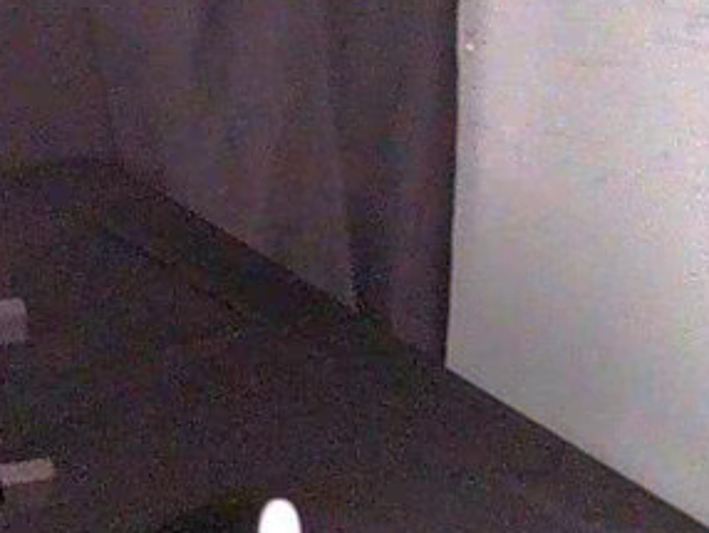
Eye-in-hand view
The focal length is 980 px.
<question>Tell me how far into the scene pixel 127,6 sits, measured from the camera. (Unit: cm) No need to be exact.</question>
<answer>Around 80 cm</answer>
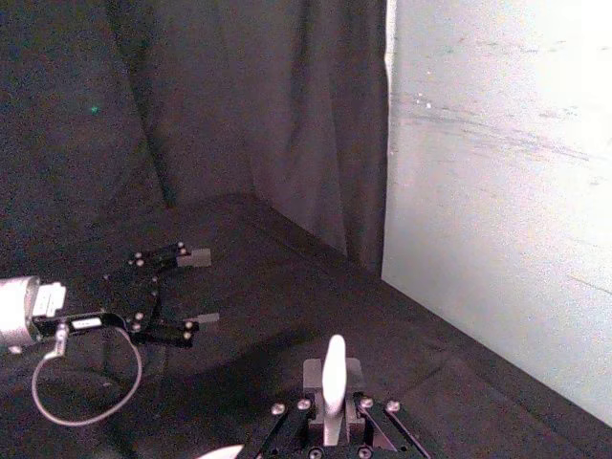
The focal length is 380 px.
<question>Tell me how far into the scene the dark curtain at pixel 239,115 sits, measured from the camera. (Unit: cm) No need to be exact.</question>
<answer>Around 78 cm</answer>
